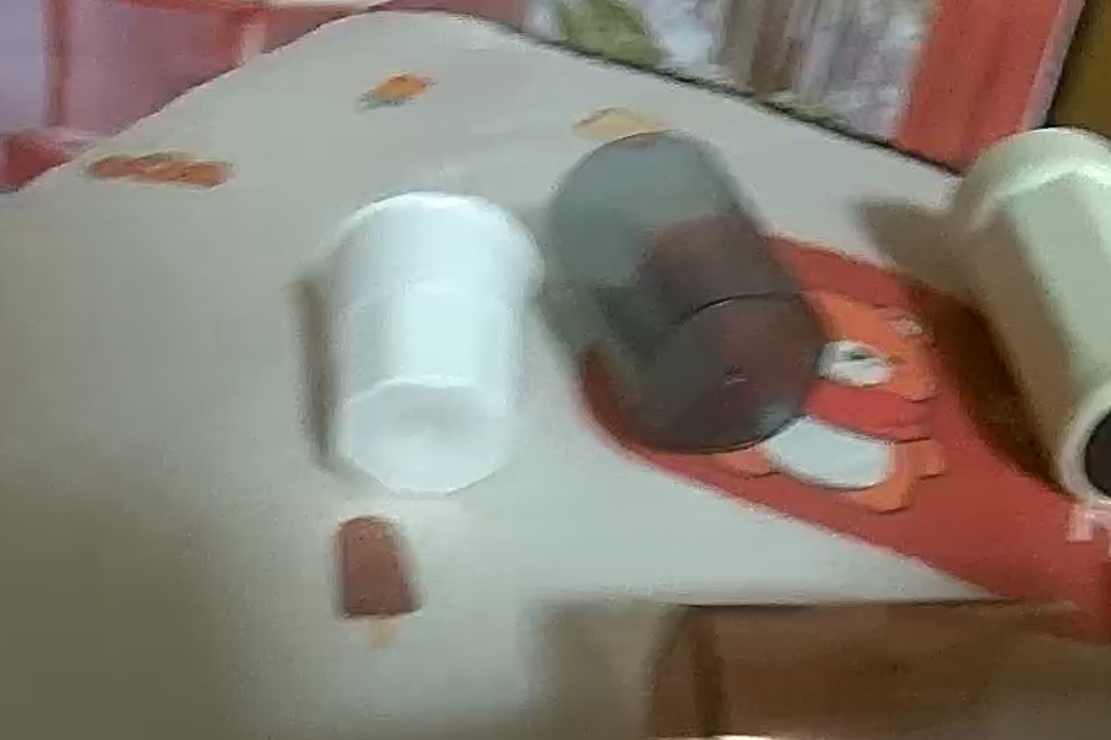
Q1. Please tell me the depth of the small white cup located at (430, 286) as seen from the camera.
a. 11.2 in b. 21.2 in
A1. a.

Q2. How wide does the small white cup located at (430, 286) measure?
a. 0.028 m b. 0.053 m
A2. b.

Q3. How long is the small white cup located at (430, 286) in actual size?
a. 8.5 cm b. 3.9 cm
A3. a.

